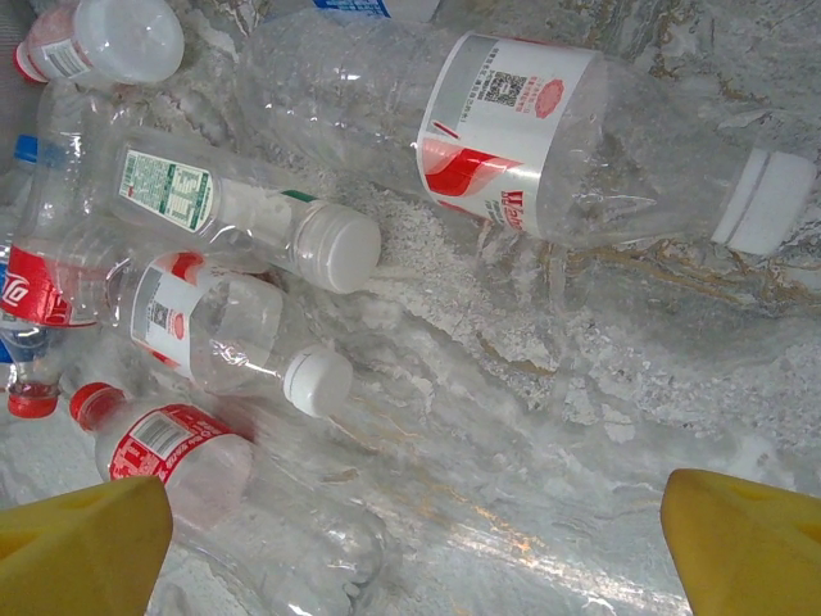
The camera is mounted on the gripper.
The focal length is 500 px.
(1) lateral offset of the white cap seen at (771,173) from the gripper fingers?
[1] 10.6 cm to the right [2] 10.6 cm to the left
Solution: 1
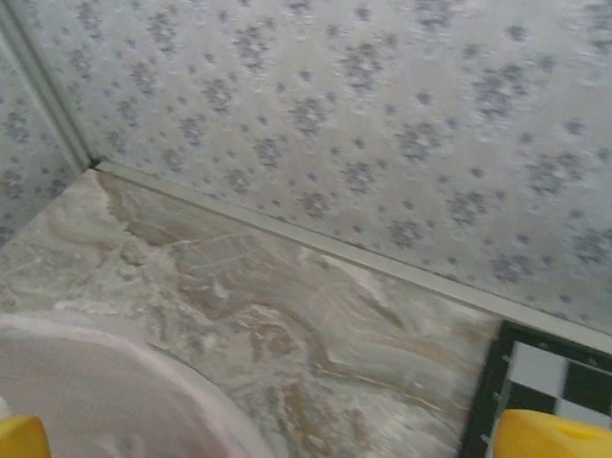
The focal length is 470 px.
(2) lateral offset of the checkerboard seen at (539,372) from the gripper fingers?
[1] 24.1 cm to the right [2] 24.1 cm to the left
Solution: 1
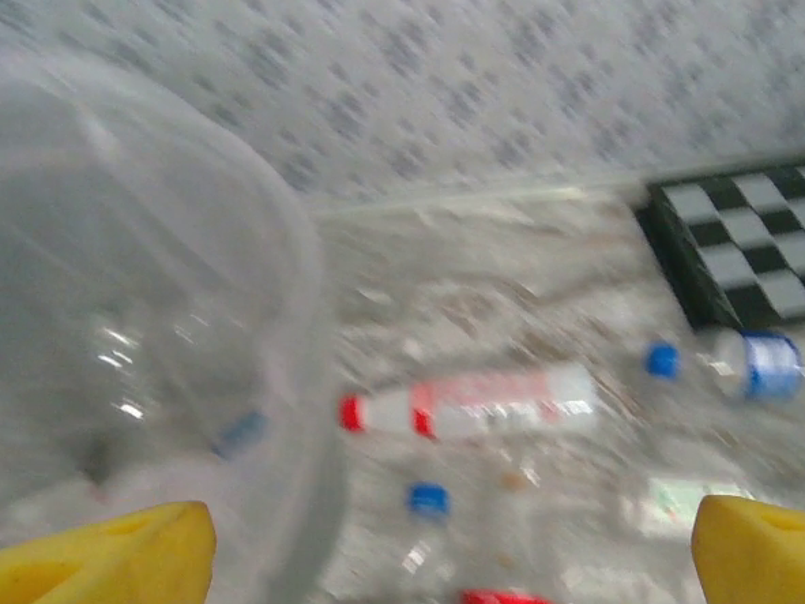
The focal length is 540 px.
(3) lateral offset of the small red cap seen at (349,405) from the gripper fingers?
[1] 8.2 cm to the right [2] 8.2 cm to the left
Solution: 2
